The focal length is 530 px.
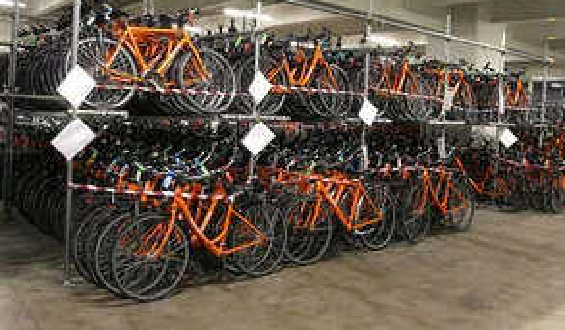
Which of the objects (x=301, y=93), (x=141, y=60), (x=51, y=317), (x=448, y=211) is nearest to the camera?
(x=51, y=317)

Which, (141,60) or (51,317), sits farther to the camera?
(141,60)

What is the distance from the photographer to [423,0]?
33.1ft

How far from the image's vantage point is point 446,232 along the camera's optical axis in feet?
20.8

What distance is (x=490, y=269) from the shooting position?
497 centimetres

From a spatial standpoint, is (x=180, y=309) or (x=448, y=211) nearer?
(x=180, y=309)

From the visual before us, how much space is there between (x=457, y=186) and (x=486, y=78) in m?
2.57

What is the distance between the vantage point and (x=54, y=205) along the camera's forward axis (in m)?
4.64

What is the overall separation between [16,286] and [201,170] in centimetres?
154

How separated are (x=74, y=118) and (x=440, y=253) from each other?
370 cm

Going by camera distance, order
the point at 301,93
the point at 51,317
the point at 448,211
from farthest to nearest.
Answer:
the point at 448,211 > the point at 301,93 > the point at 51,317

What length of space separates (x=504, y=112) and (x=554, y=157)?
982 millimetres

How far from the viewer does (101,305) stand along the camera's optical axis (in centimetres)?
335

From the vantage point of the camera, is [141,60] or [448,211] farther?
[448,211]

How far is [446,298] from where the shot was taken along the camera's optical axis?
4.09 metres

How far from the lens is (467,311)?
3.84 meters

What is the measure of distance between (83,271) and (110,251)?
1.30 feet

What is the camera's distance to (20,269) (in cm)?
396

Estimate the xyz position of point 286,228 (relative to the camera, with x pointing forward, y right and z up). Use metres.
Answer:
(4.37, 0.01, -0.52)

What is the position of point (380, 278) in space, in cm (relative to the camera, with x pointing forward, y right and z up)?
(445, 78, -92)

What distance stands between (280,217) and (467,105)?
4410 millimetres

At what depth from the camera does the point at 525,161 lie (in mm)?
8011

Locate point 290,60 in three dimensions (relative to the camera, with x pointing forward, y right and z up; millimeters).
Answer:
(5297, 57, 1029)
